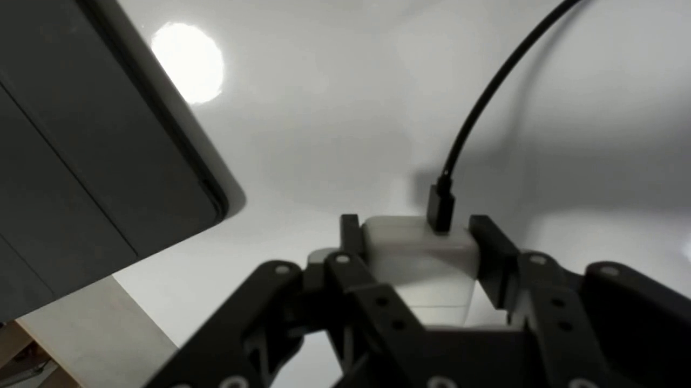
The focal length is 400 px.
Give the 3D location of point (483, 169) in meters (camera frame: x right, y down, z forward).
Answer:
(0.068, -0.013, 0.197)

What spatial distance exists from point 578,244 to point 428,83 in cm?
11.5

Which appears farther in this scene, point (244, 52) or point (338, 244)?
point (338, 244)

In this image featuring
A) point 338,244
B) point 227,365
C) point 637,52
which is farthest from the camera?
point 338,244

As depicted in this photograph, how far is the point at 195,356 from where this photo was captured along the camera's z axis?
3.33 inches

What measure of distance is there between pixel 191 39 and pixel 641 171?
0.735ft

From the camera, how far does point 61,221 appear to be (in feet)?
0.78

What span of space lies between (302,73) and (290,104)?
0.02 metres

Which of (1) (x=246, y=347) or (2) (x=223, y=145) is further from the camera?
(2) (x=223, y=145)

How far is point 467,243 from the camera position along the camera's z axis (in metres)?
0.15

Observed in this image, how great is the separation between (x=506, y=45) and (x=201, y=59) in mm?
145

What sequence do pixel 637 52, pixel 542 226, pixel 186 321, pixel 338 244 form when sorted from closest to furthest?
pixel 637 52
pixel 542 226
pixel 338 244
pixel 186 321

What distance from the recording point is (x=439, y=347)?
3.12 inches

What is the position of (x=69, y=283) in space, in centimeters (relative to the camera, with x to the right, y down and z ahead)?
(-18.1, 5.7, 26.0)

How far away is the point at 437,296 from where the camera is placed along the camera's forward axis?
0.15m

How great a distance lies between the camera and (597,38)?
16.5cm

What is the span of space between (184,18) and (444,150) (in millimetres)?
142

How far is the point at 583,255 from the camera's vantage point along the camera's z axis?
0.21 meters

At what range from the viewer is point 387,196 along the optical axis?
8.37 inches

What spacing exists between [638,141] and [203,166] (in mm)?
216

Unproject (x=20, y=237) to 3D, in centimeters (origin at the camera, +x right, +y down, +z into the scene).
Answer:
(-20.5, 2.7, 24.9)

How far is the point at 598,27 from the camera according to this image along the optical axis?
16.4cm

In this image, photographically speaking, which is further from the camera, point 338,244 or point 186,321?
point 186,321
